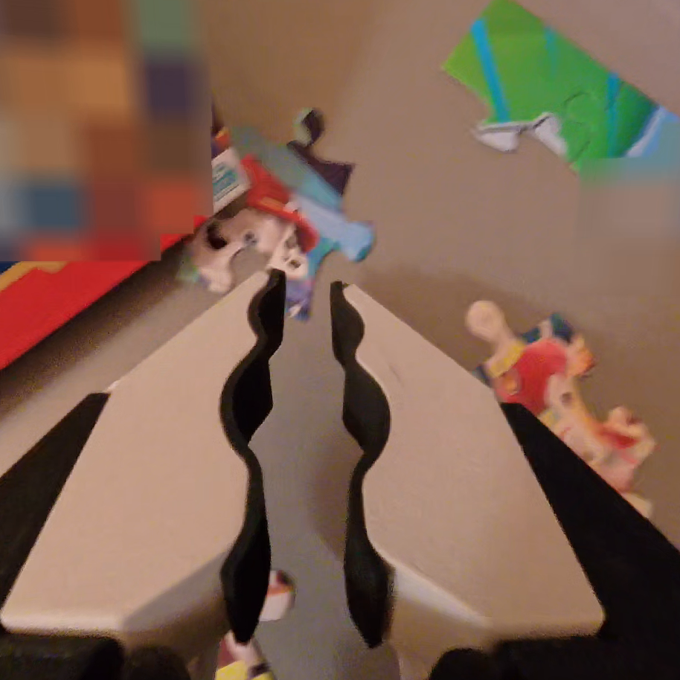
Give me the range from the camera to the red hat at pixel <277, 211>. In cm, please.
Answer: Roughly 20.0 cm.
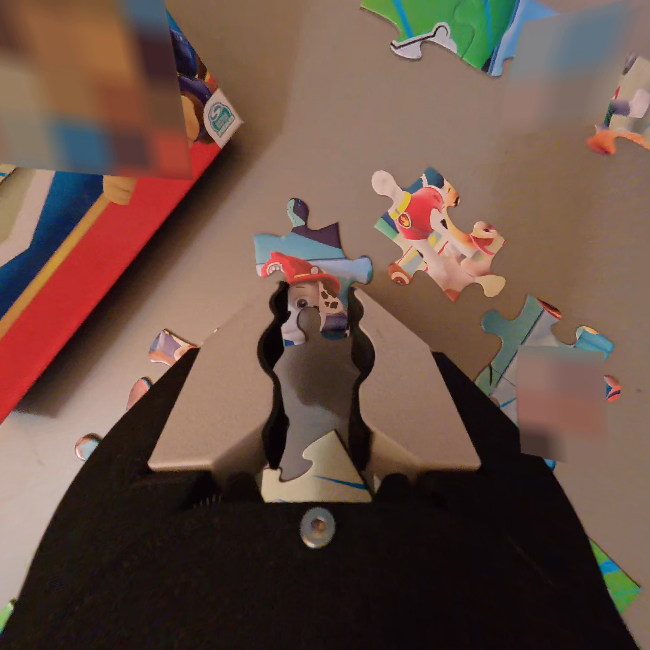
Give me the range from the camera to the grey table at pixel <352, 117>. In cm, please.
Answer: Roughly 15.4 cm.
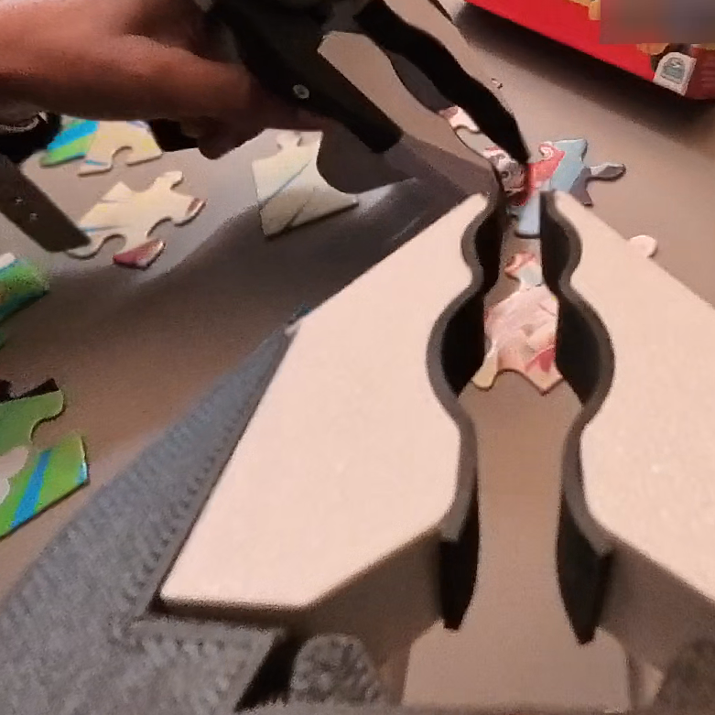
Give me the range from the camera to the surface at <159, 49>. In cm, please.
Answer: Roughly 27.5 cm.
